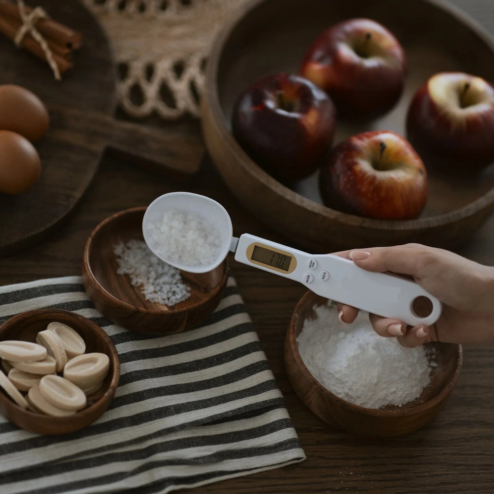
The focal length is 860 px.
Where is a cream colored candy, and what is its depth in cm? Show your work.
Position in the image: (62, 393)
Opposite edges: (39, 381), (85, 405)
Size in the image = √((85 - 39)² + (405 - 381)²) = 52 px
True size ≈ 3.5 cm
Depth = focal length · true size / size in the image = 860 · 3.5 / 52 = 57.9 cm
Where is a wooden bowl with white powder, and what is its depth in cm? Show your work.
Position in the image: (364, 372)
Opposite edges: (286, 343), (444, 403)
Size in the image = √((444 - 286)² + (403 - 343)²) = 169 px
True size ≈ 12.4 cm
Depth = focal length · true size / size in the image = 860 · 12.4 / 169 = 63.1 cm
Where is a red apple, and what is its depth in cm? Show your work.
Position in the image: (285, 125)
Opposite edges: (257, 81), (314, 170)
Size in the image = √((314 - 257)² + (170 - 81)²) = 106 px
True size ≈ 8.7 cm
Depth = focal length · true size / size in the image = 860 · 8.7 / 106 = 70.6 cm
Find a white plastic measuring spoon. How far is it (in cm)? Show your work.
Position in the image: (298, 263)
Opposite edges: (147, 209), (438, 315)
Size in the image = √((438 - 147)² + (315 - 209)²) = 310 px
True size ≈ 22.4 cm
Depth = focal length · true size / size in the image = 860 · 22.4 / 310 = 62.1 cm
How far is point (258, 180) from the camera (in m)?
0.69
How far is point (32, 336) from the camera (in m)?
0.62
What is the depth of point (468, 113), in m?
0.73
